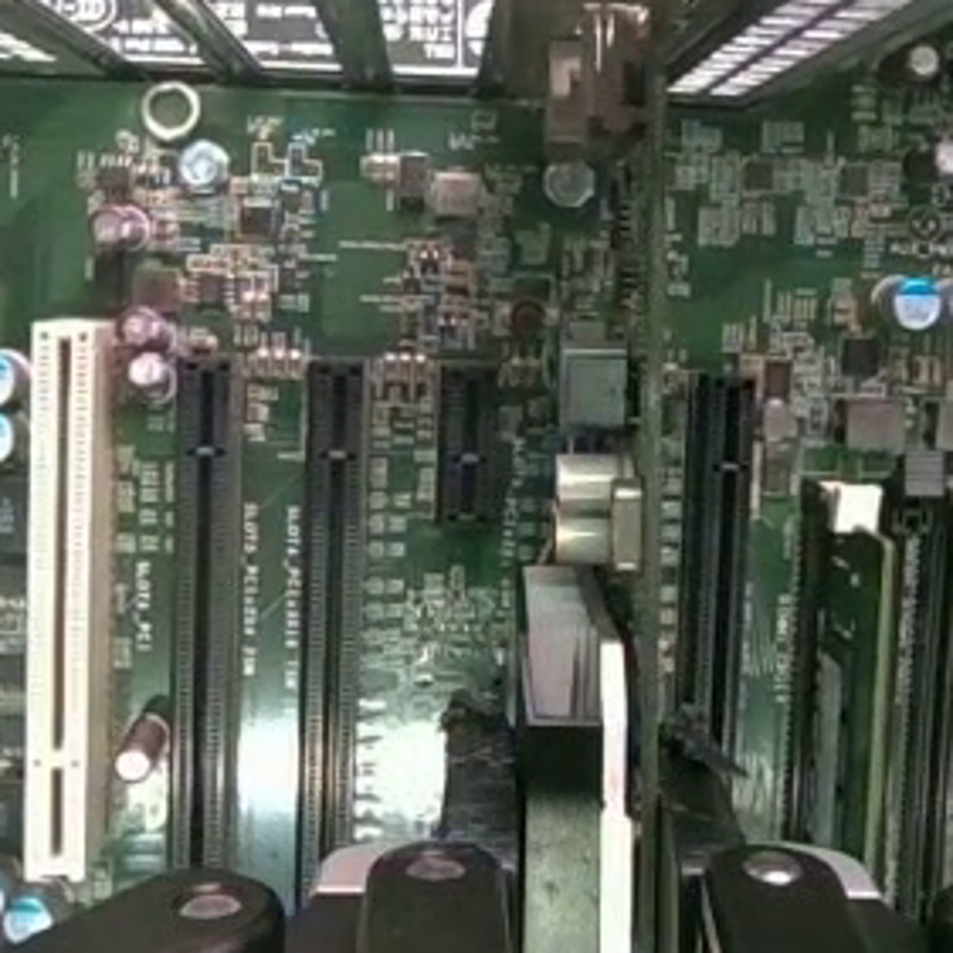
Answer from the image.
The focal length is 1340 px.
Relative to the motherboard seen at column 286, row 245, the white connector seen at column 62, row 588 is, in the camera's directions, 3 cm to the left, 5 cm down and 1 cm back.
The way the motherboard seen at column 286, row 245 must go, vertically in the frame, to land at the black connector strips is down.
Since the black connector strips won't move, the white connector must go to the right in the image to meet it.
